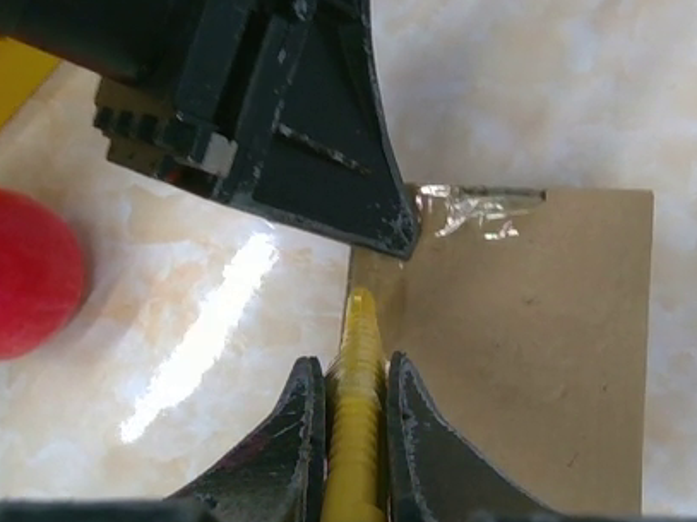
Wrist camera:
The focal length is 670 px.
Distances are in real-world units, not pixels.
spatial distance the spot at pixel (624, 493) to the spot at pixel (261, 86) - 0.16 m
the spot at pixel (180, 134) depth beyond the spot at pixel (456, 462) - 0.07 m
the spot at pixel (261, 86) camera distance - 0.17 m
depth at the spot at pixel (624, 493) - 0.20 m
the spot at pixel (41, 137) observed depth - 0.36 m
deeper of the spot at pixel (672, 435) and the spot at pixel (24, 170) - The spot at pixel (24, 170)
